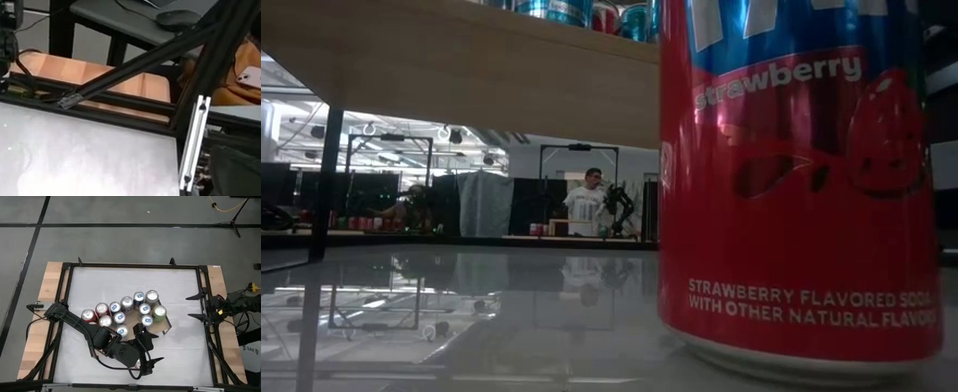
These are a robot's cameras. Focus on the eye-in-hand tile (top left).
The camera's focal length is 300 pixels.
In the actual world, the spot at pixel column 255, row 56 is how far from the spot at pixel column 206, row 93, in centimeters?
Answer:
63.9 centimeters
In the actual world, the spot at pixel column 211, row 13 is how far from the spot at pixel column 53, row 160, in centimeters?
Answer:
31.7 centimeters
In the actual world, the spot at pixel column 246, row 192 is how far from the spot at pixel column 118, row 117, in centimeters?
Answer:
47.8 centimeters
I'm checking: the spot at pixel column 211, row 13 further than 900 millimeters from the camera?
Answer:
no
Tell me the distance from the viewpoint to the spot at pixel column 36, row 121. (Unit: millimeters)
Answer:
530 millimeters
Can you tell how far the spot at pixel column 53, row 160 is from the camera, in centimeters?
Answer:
47.9 centimeters
